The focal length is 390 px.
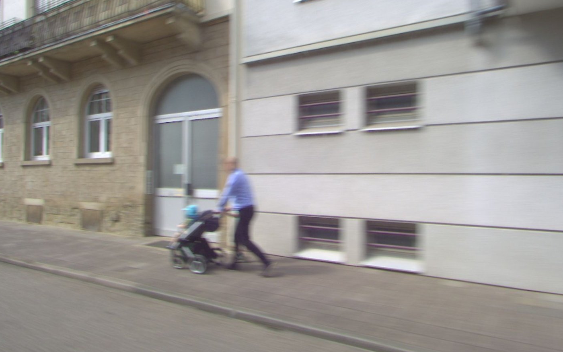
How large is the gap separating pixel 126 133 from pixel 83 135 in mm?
2160

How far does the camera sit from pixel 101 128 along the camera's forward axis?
10.6 metres

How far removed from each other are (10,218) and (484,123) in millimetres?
13964

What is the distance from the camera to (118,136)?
390 inches

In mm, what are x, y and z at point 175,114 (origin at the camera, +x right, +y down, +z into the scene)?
(-2416, -1358, 9070)

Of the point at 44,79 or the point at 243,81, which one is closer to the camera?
the point at 243,81

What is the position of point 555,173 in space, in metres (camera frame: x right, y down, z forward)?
(3.47, -0.03, 4.89)

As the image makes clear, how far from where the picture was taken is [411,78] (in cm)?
586

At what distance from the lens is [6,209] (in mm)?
13122

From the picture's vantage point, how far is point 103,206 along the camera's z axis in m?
10.1

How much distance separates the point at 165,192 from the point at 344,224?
4.66 m

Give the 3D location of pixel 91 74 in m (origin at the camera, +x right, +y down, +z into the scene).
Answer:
(-5.00, -2.59, 10.55)

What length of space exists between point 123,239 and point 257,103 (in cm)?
451

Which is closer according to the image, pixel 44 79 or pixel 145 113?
pixel 145 113

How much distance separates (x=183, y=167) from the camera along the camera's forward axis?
895 cm

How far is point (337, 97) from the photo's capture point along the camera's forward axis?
22.1 feet

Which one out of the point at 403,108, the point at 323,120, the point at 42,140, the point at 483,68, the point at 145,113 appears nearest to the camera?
the point at 483,68

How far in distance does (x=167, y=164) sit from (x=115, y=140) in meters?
1.77

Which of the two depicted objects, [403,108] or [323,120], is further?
[323,120]

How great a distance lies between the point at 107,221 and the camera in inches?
395

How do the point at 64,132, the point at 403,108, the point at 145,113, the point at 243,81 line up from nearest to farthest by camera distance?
the point at 403,108
the point at 243,81
the point at 145,113
the point at 64,132

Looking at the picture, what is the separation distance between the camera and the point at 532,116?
502 centimetres

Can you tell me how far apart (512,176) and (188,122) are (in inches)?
252
